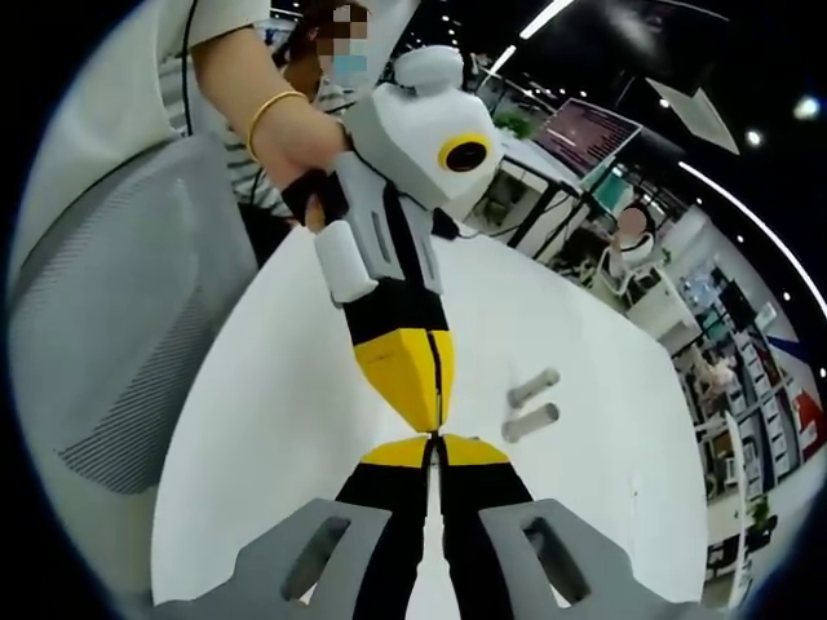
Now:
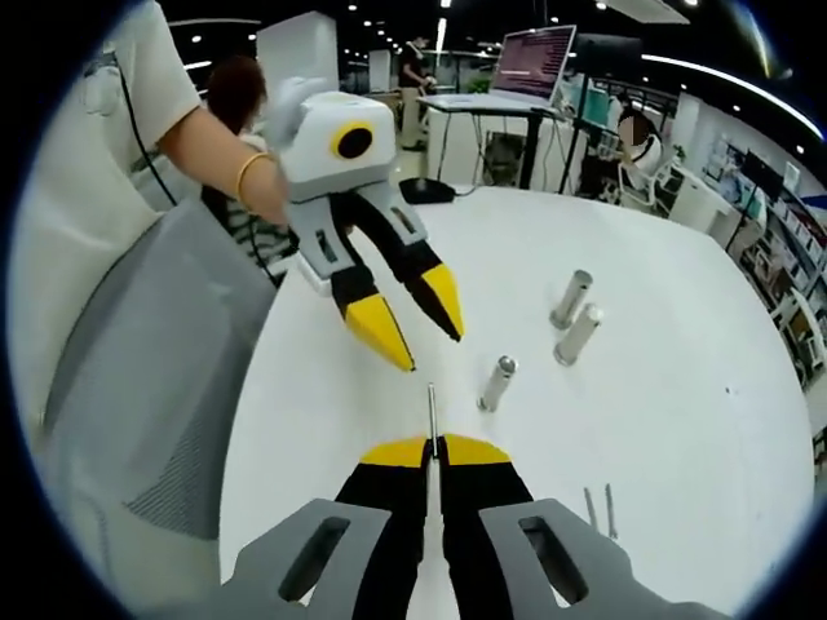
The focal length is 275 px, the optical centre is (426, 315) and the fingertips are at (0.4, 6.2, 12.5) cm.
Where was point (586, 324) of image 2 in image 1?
[542, 420]
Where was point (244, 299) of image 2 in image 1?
[223, 267]
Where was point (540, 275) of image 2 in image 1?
[509, 348]
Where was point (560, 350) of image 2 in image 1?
[509, 428]
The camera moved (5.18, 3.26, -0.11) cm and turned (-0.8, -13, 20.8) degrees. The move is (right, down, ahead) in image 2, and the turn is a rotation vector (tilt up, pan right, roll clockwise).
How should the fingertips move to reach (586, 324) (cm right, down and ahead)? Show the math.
In image 1: (542, 420)
Lens distortion: large, but it has little effect on this depth
With the camera's turn undone = (542, 420) rotated by (0.8, 13, -20.8) degrees = (659, 364)
Parallax in x = 659 − 586 = 73 px
Pixels from centre = 659 − 426 = 233 px
Depth = (focal length × move right − pixels from centre × move ahead) ÷ parallax = (275 × 5.18 − 233 × (-0.11)) ÷ 73 = (1424.5 − (-25.63)) ÷ 73 = 1450.13 ÷ 73 = 19.9 cm
Right of the camera ≈ 13.2 cm
Down from the camera ≈ 0.7 cm
From the fingertips = (right, down, depth) − fingertips = (13.2, 0.7, 19.9) − (0.4, 6.2, 12.5) = (12.8, -5.5, 7.4) cm
Between the fingers? no
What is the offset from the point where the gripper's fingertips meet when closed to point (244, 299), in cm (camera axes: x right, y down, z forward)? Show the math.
In image 1: (223, 267)
Lens distortion: too large to triangulate
Depth ≈ 26.3 cm
Right of the camera ≈ -20.6 cm
Down from the camera ≈ -1.9 cm
From the fingertips = (right, down, depth) − fingertips = (-20.6, -1.9, 26.3) − (0.4, 6.2, 12.5) = (-21.0, -8.1, 13.8) cm
Between the fingers? no
